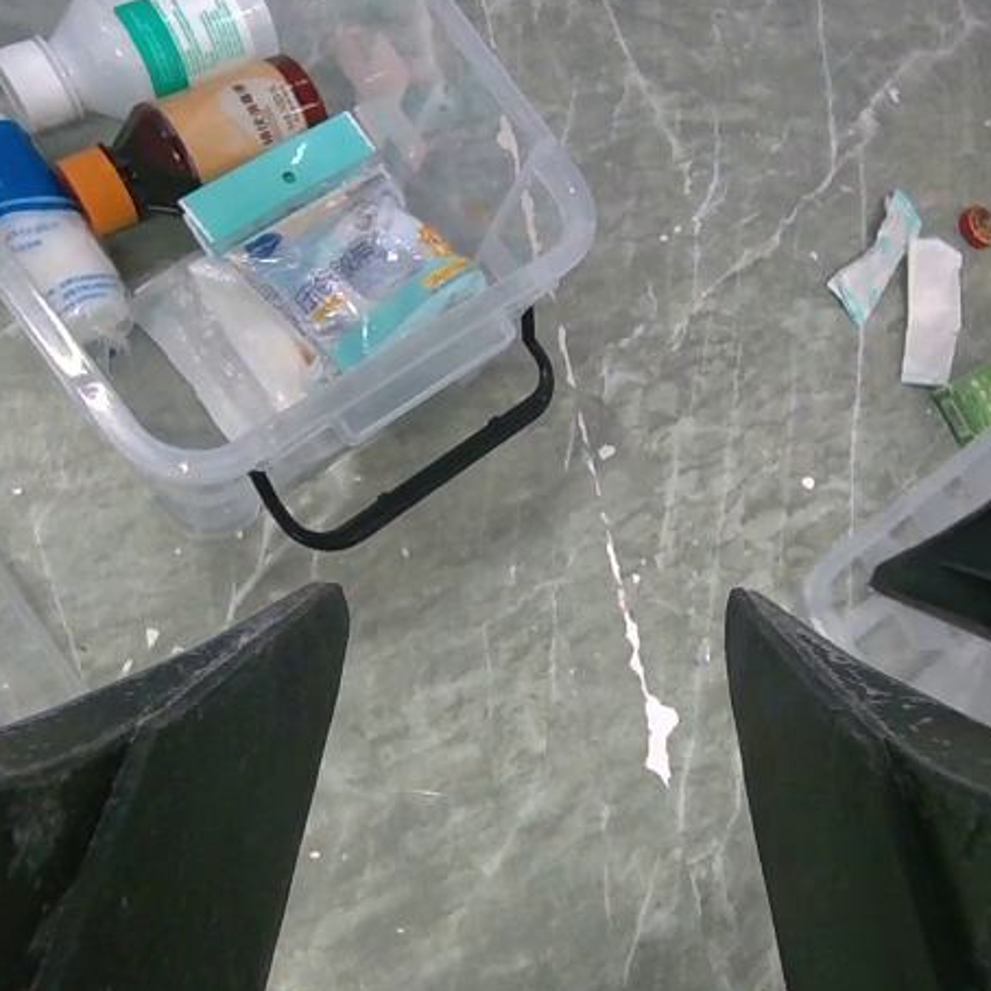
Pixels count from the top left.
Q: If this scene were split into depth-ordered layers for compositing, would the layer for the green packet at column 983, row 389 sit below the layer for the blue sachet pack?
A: yes
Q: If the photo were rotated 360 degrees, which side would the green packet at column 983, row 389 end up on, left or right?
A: right
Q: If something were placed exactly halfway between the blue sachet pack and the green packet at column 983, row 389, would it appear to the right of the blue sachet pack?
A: yes
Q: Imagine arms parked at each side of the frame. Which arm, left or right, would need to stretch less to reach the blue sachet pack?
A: left
